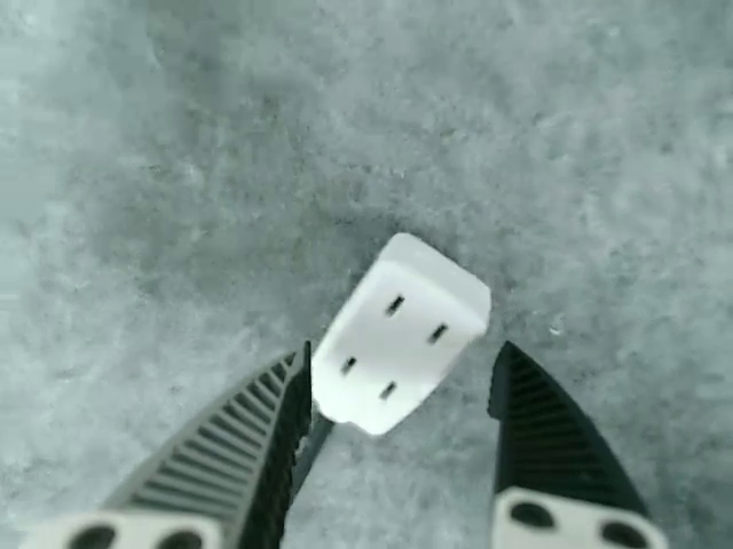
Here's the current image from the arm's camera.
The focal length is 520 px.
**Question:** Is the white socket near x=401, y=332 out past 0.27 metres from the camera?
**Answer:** no

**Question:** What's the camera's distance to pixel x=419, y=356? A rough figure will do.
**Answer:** approx. 0.13 metres

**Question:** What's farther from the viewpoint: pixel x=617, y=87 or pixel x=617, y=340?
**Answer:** pixel x=617, y=340

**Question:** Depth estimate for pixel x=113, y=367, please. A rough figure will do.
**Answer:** approx. 0.15 metres

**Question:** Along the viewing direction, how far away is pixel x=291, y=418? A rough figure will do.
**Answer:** approx. 0.11 metres

